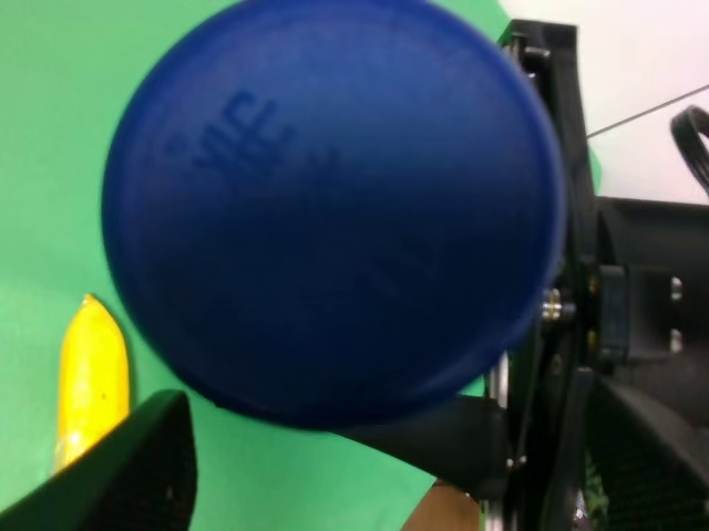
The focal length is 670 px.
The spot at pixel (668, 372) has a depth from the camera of 15.4 centimeters.
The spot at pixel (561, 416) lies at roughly 15.9 centimeters from the camera.
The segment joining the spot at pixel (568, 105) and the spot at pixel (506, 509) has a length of 10.6 centimeters.
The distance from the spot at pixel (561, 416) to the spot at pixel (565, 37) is 9.9 centimeters.
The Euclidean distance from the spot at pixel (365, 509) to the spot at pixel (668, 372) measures 32.5 centimeters.
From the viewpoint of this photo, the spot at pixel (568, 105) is 17.3 centimeters away.
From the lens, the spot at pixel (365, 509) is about 44.2 centimeters away.
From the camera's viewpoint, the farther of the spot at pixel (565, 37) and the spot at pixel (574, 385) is the spot at pixel (565, 37).
